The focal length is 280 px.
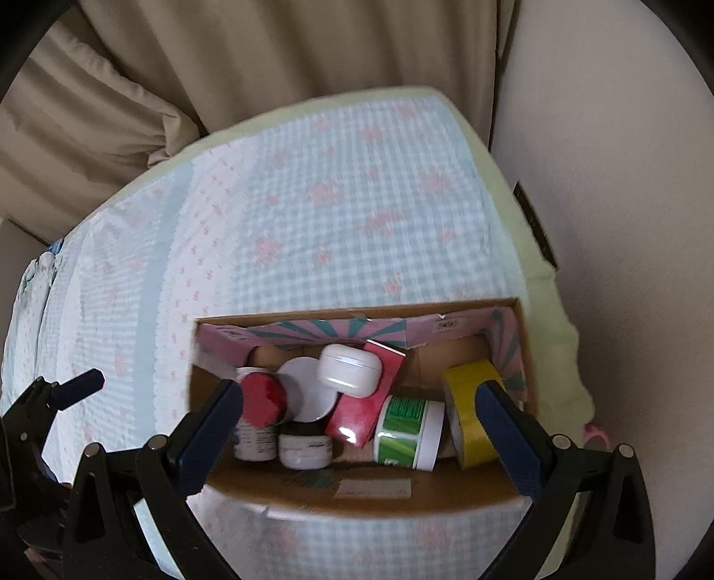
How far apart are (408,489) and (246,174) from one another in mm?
537

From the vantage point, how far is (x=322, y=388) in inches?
10.10

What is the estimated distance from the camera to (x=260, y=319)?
235 millimetres

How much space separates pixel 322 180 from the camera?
1.303 feet

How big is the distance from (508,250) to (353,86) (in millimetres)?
610

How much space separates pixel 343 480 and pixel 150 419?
339mm

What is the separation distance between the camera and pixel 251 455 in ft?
0.788

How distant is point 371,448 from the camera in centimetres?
26.0

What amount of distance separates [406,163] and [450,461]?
405mm

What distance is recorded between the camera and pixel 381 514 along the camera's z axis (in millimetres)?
159

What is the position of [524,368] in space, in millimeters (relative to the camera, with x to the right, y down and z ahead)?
(129, 50, 179)

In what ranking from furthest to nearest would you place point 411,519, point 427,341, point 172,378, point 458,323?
1. point 172,378
2. point 427,341
3. point 458,323
4. point 411,519

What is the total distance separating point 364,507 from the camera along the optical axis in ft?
0.555

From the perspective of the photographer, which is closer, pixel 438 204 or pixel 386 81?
pixel 438 204

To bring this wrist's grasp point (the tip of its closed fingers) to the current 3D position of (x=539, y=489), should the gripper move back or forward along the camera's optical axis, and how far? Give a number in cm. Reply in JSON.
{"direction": "back", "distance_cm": 7.7}

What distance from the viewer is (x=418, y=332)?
0.243 meters

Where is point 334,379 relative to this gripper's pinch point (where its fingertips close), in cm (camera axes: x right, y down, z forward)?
(-2.2, 3.2, 11.1)

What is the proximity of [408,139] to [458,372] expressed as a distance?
0.382 meters

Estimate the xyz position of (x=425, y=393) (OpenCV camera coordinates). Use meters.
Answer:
(0.071, 0.095, 0.270)

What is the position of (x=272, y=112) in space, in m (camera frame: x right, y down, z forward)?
(-0.212, -0.475, 0.534)

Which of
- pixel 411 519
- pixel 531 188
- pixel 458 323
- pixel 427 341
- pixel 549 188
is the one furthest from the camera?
pixel 531 188

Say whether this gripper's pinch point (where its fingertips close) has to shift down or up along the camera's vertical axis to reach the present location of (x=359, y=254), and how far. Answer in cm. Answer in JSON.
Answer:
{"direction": "up", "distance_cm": 9.7}

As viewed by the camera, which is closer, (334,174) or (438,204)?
(438,204)

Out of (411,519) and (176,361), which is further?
(176,361)

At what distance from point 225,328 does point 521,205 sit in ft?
2.216

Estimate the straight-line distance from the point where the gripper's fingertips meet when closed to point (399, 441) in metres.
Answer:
0.113

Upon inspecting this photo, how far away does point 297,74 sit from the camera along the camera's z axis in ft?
1.617
